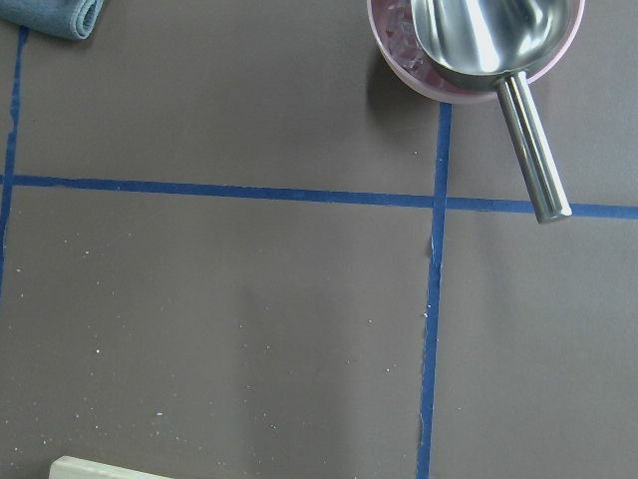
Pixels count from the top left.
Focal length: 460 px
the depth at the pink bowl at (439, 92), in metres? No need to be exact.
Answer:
0.32 m.
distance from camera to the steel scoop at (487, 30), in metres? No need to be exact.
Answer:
0.31 m.
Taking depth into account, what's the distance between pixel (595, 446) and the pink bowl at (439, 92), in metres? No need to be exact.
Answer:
0.30 m.
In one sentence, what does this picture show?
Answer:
A metal scoop rests on a pink bowl on a grey surface marked with blue lines, with a folded or rolled blue cloth at the top left and part of a pale object at the bottom left.
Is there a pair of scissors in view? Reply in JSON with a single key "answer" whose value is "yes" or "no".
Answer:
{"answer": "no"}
